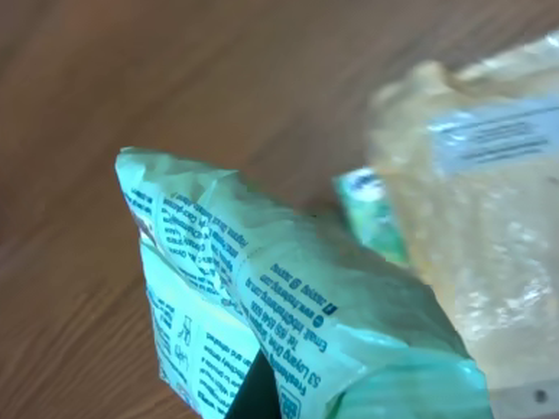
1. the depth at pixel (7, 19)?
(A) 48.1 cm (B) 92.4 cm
(A) 48.1 cm
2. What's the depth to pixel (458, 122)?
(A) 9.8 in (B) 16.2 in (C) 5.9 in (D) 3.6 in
(A) 9.8 in
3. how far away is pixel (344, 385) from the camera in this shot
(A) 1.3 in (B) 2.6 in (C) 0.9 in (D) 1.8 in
(B) 2.6 in
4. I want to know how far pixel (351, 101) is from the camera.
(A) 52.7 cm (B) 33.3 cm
(B) 33.3 cm
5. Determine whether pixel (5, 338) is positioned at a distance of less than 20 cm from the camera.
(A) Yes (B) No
(B) No
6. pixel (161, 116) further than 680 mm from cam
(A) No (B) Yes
(A) No
